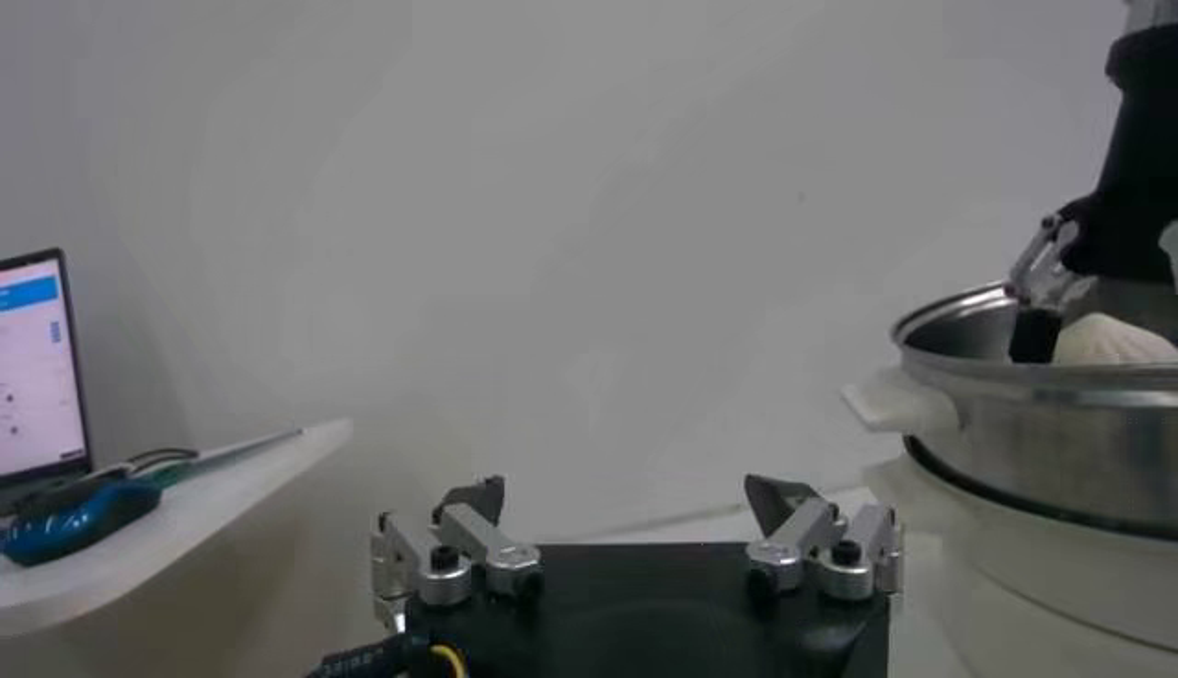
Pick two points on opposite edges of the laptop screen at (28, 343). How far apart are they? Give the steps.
Actual size ≈ 23.0 cm
Edges: (17, 257), (47, 478)
Size in pixels = √((47 − 17)² + (478 − 257)²) = 223 px
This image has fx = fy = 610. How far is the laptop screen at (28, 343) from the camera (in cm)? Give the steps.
Depth = focal length × actual size / size in pixels = 610 × 23.0 / 223 = 62.9 cm
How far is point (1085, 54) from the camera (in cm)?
58.2
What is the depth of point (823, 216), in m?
0.629
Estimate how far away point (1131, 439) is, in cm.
23.9
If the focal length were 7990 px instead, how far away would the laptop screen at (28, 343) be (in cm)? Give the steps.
Depth = focal length × actual size / size in pixels = 7990 × 23.0 / 223 = 824.1 cm
